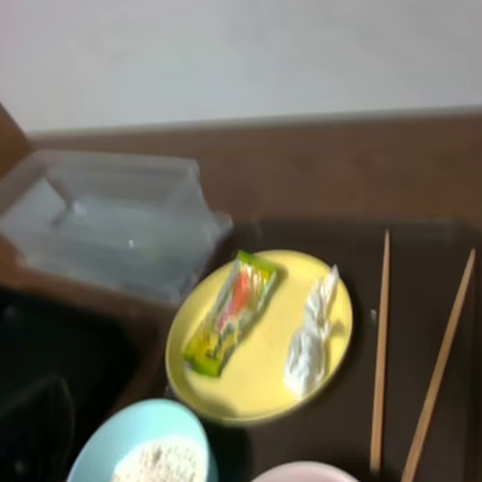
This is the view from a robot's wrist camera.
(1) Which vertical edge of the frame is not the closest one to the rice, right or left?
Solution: Right.
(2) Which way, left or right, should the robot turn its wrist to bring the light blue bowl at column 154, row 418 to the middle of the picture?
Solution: Left.
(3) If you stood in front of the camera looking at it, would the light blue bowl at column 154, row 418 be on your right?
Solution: Yes.
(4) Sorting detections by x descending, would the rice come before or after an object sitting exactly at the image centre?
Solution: After.
